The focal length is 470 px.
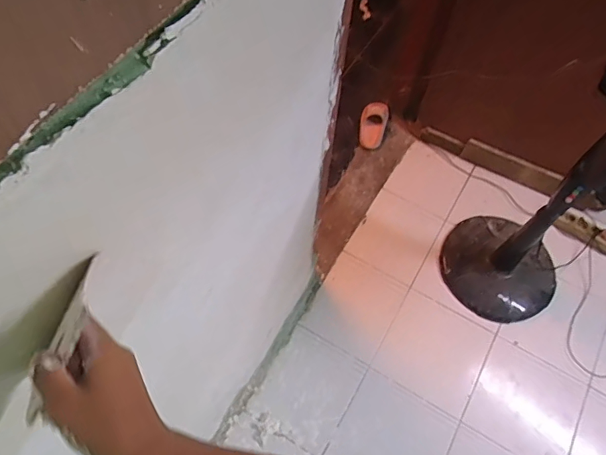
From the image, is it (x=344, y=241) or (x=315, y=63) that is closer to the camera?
(x=315, y=63)

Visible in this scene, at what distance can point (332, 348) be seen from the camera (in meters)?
1.47

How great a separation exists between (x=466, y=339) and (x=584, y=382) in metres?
0.37

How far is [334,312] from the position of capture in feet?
5.06

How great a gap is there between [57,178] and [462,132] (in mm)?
1660

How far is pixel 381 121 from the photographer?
6.133 ft

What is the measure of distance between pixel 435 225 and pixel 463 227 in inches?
3.91

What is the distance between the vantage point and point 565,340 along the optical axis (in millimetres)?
1516

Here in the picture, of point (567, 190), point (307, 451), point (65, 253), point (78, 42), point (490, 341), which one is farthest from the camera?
point (490, 341)

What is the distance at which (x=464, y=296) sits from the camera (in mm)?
1574

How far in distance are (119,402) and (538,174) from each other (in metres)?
1.73

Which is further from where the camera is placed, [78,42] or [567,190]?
[567,190]

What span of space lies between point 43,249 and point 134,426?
0.17 meters

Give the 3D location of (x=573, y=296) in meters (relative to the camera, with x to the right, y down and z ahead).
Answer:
(0.912, 0.232, 1.587)

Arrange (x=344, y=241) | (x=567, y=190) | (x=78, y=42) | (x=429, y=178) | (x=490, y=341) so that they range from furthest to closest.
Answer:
(x=429, y=178) > (x=344, y=241) > (x=490, y=341) > (x=567, y=190) > (x=78, y=42)

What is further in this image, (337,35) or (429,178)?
(429,178)

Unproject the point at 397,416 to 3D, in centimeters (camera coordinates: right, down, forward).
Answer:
(27.8, 55.6, 138.5)

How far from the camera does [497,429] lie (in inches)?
53.53

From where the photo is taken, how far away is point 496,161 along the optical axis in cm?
179.5

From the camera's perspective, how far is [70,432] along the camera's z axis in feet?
1.08

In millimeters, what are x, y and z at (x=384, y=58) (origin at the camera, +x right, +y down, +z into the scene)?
(311, -641, 1786)

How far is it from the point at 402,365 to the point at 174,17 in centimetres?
130.0

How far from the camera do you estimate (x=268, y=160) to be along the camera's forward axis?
2.347ft
